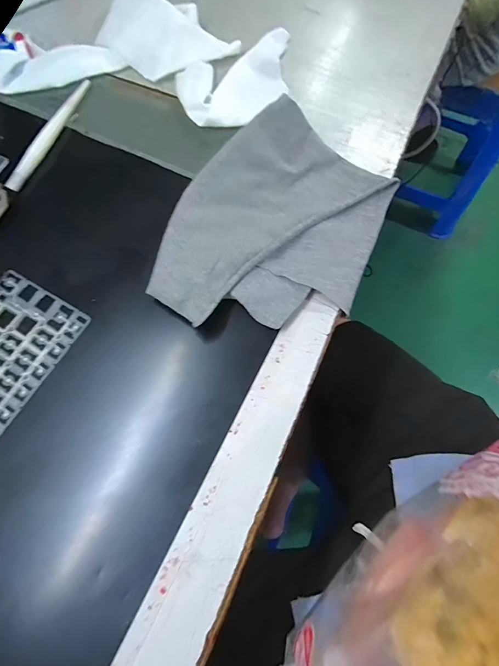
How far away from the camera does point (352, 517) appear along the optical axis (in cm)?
44.2

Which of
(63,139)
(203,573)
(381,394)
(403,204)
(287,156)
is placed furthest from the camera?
(403,204)

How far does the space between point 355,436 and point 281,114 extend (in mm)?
504

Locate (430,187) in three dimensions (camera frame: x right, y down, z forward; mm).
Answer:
(662, -532, 1286)

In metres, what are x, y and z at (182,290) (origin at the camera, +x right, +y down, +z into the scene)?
(-0.043, -0.027, 0.228)

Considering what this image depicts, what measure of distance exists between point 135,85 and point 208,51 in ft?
0.237

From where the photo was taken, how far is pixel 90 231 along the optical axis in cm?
27.2

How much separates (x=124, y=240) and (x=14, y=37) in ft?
0.795

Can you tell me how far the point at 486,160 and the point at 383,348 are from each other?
0.804m

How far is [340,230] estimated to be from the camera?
0.864ft

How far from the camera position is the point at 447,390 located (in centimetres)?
53.8

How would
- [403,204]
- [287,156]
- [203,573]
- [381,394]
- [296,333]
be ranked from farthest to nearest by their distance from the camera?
[403,204] > [381,394] > [287,156] > [296,333] > [203,573]

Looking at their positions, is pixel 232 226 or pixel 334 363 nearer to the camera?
pixel 232 226

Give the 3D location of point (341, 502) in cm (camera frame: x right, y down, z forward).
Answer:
(14.5, 26.5, 54.7)

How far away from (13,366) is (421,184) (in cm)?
142.2

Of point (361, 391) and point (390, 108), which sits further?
point (361, 391)

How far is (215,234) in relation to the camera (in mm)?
251

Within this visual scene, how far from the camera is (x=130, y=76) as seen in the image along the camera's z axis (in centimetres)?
32.3

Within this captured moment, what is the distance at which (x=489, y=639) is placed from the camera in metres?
0.106

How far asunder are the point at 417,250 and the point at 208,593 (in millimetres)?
1314

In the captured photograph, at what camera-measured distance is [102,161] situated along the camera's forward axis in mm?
292

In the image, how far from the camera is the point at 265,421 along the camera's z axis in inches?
8.70

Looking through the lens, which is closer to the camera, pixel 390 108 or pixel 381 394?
pixel 390 108
